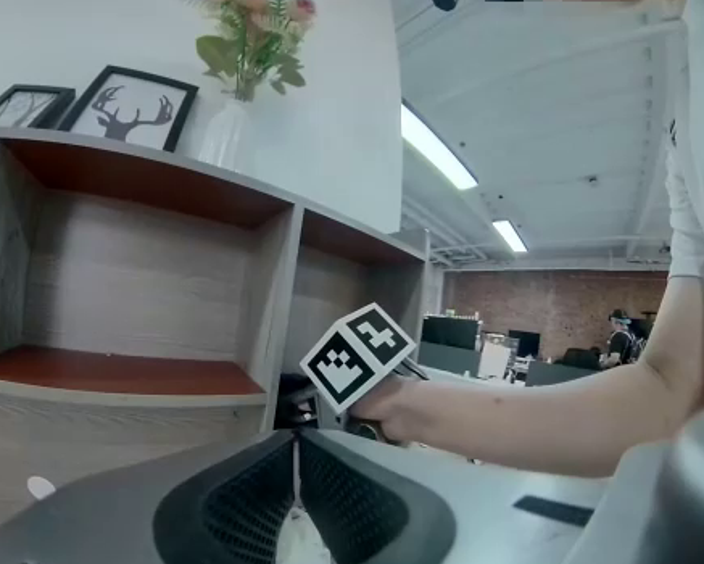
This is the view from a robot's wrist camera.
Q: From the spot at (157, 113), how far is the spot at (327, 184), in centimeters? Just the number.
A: 31.1
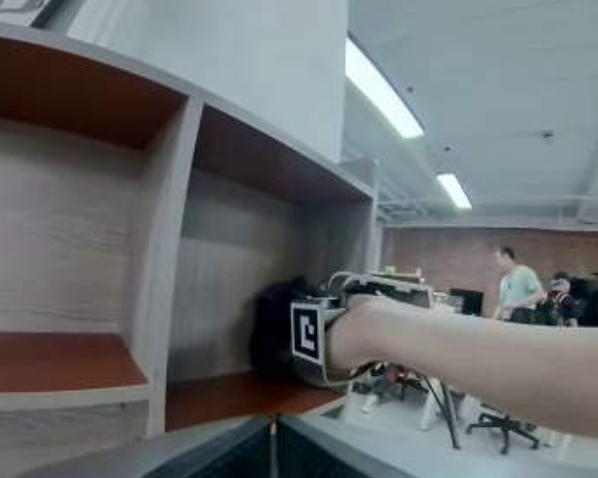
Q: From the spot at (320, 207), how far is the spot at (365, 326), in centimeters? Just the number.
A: 23.8
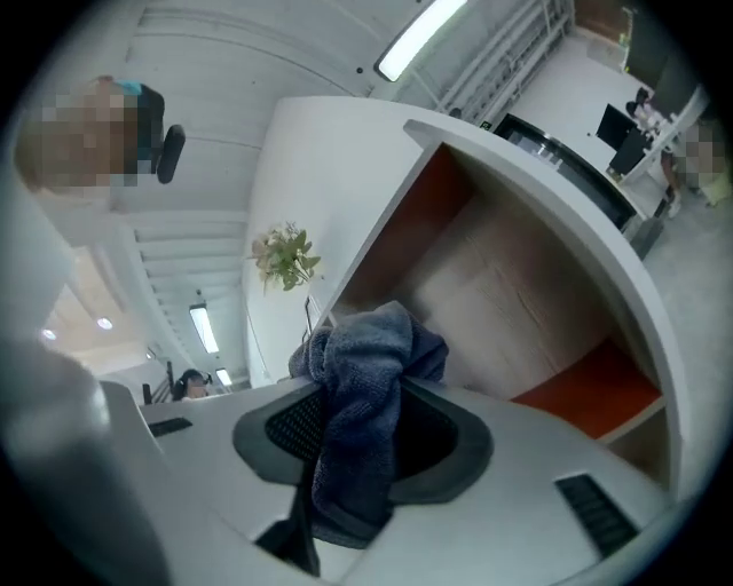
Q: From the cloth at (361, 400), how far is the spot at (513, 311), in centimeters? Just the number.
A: 24.5
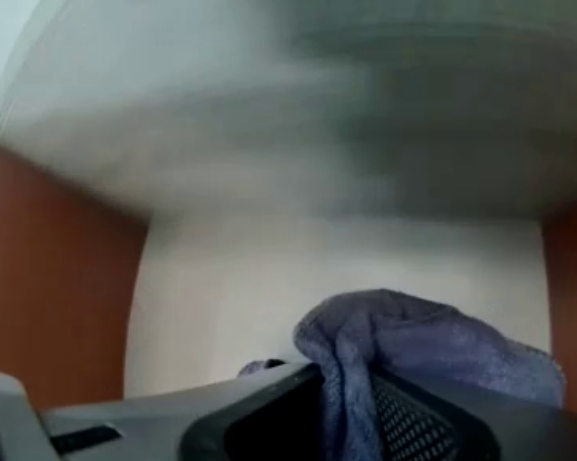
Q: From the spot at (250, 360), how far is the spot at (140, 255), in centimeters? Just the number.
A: 11.4
